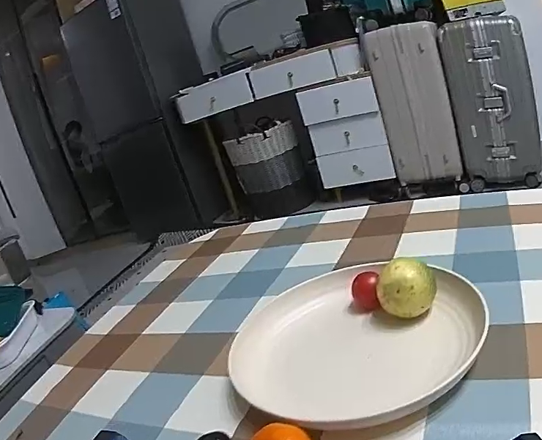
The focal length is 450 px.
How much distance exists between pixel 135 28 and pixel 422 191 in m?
1.638

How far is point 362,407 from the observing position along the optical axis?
26.7cm

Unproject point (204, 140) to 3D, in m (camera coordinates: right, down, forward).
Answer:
(-0.366, -0.447, 2.450)

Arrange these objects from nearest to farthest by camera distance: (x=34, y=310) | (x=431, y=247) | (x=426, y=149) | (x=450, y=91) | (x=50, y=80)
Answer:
(x=431, y=247) → (x=34, y=310) → (x=450, y=91) → (x=426, y=149) → (x=50, y=80)

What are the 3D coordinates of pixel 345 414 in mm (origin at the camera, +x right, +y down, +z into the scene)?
(47, 124, 266)

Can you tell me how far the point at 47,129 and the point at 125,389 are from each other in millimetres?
2838

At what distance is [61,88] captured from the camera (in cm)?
258.1

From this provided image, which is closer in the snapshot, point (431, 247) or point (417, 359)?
point (417, 359)

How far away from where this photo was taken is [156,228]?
2566mm

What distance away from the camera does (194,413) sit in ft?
1.052

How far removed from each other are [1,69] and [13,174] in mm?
814

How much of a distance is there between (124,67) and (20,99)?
3.670ft

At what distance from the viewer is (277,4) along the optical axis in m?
2.236

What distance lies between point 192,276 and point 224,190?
1.945m

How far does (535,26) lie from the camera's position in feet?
5.896

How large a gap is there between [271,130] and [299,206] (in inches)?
15.60

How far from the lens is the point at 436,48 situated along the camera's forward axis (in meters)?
1.641

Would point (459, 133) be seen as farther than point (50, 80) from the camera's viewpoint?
No

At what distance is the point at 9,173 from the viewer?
3060mm

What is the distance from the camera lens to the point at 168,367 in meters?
0.397

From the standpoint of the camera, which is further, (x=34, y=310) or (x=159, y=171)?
(x=159, y=171)

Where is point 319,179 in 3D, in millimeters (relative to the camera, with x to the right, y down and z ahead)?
(232, -197, 2175)

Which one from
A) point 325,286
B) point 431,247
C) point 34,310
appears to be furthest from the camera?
point 34,310
